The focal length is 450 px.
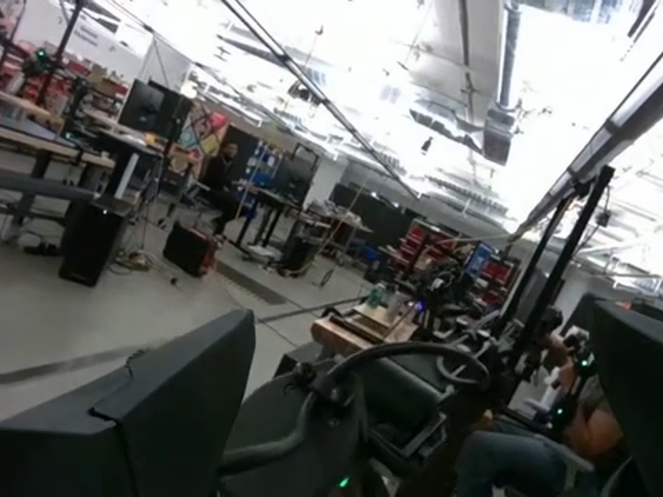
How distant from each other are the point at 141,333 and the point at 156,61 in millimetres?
3679

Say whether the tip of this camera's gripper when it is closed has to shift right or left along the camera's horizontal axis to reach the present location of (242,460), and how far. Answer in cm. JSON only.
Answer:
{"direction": "left", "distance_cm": 5.8}

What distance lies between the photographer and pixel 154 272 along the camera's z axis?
4243 mm

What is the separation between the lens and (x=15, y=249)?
11.346 ft

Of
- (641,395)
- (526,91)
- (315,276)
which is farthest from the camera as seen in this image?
(315,276)

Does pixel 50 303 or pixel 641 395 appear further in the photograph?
pixel 50 303

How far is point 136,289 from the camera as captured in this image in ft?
12.126

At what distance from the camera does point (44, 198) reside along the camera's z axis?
12.162 feet

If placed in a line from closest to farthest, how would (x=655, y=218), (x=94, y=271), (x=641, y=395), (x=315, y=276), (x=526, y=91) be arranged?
(x=641, y=395), (x=94, y=271), (x=526, y=91), (x=655, y=218), (x=315, y=276)

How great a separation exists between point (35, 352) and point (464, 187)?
15.617 feet

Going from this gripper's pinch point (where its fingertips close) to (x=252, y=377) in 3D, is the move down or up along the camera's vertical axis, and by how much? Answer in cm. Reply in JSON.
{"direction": "down", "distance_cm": 85.1}

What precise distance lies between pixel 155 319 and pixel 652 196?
17.438 ft

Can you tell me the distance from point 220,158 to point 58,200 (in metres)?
2.275

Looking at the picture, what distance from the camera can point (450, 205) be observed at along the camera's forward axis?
18.797 ft

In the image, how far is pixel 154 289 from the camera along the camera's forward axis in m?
3.844

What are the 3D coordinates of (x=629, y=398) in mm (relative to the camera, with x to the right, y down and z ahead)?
(60, 30, 84)

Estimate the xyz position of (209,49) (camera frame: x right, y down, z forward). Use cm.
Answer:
(-149.0, -245.3, 564.0)

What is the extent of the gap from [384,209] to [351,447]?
19.382 ft

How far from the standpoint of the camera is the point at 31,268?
3268 millimetres

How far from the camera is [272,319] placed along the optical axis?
428.5 cm

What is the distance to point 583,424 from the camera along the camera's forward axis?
1.669 metres

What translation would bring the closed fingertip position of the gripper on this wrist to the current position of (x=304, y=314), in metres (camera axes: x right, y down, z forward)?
(-0.297, 0.680, 4.710)

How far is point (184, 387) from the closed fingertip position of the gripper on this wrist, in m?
0.054

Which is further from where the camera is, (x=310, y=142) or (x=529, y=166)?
(x=310, y=142)

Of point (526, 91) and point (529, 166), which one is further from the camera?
point (529, 166)

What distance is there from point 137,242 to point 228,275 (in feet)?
3.204

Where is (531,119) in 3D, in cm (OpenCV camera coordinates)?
(198.7, -128.7, 429.3)
